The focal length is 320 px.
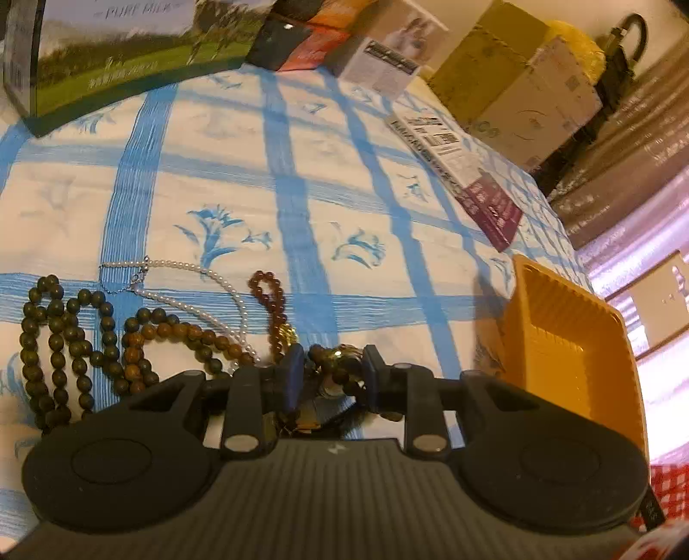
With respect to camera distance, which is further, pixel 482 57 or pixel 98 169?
pixel 482 57

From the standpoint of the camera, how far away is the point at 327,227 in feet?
0.811

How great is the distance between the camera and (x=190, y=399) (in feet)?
0.245

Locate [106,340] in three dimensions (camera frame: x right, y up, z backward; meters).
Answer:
(-0.107, -0.031, -0.120)

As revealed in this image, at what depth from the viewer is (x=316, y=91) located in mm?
383

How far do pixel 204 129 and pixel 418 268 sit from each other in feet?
0.734

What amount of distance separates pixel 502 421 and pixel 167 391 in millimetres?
89

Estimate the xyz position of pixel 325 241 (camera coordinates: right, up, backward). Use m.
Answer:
(-0.007, 0.023, -0.238)

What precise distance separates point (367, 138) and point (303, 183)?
16.0cm

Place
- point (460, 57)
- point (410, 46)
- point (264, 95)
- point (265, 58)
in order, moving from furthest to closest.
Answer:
point (460, 57) > point (410, 46) > point (265, 58) > point (264, 95)

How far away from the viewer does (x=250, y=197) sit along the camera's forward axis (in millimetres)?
223

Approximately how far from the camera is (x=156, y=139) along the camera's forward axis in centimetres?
20.3

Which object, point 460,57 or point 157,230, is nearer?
point 157,230

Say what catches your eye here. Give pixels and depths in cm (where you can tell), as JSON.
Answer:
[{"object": "thin pearl necklace", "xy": [198, 276]}, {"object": "milk carton", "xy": [112, 56], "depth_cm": 15.6}, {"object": "brown bead strand", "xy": [181, 336]}]

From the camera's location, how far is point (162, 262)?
0.531 feet

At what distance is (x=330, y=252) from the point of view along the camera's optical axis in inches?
9.24

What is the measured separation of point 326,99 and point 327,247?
0.256m

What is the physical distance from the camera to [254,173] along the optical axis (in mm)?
238
